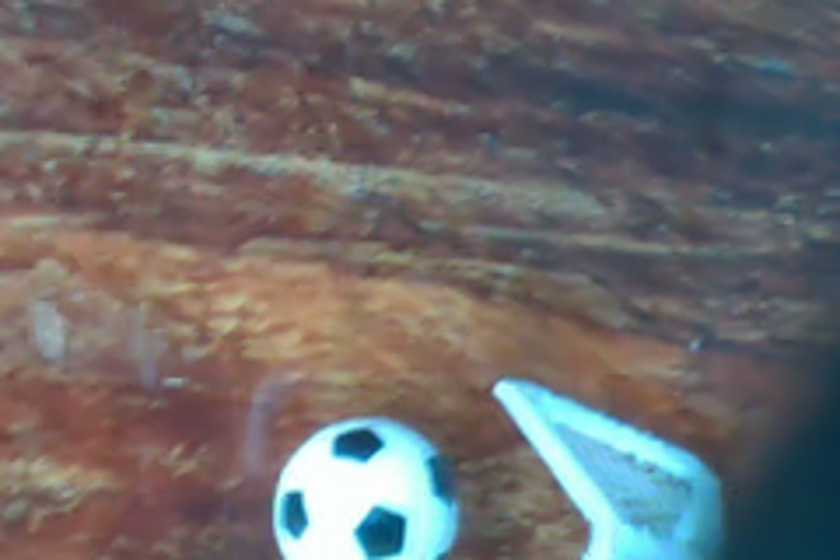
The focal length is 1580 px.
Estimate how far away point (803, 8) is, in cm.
32.3
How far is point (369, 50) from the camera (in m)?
0.302
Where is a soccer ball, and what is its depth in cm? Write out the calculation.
Pixel: (365, 491)
Endpoints: (274, 512), (456, 512)
Size in pixels = 456 - 274 = 182 px
Physical size ≈ 3.5 cm
Distance from the camera = focal length · physical size / size in pixels = 1580 · 3.5 / 182 = 30.4 cm
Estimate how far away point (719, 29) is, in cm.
31.9
